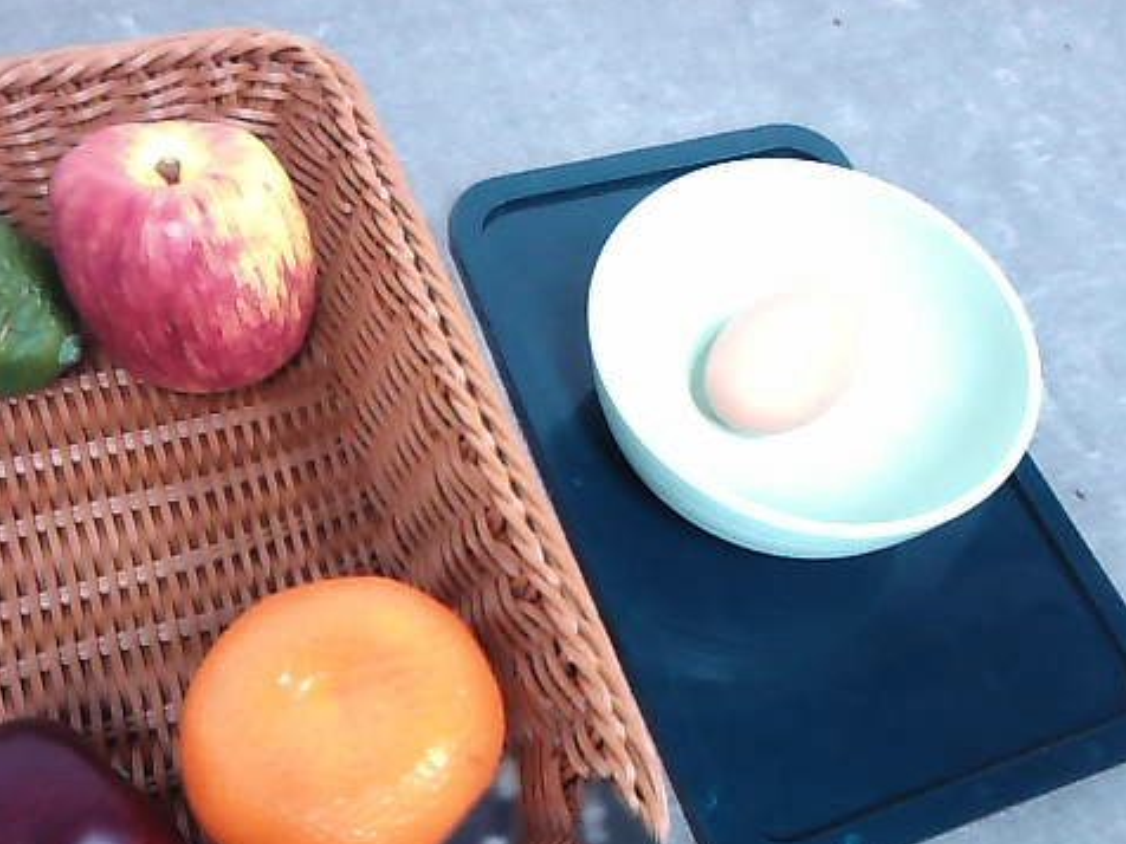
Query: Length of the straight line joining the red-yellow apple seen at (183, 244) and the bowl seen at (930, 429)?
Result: I'd say 23.2 cm.
